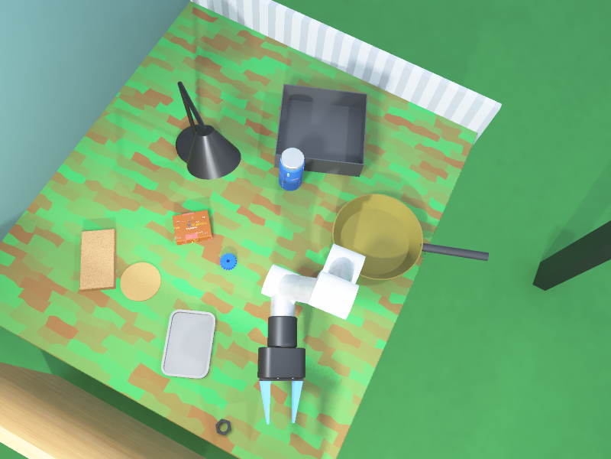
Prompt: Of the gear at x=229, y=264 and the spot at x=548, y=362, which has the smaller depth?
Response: The gear at x=229, y=264

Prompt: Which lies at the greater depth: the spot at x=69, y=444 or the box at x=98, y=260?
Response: The box at x=98, y=260

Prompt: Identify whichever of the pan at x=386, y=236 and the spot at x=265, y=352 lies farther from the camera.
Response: The pan at x=386, y=236

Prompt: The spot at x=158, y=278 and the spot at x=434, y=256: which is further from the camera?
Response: The spot at x=434, y=256

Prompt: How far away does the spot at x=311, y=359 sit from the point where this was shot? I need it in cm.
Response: Approx. 126 cm

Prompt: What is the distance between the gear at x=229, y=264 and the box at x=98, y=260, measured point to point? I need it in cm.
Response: Approx. 33 cm

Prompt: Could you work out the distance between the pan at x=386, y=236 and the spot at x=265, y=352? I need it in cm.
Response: Approx. 50 cm

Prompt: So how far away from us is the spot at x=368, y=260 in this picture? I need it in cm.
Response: Approx. 136 cm

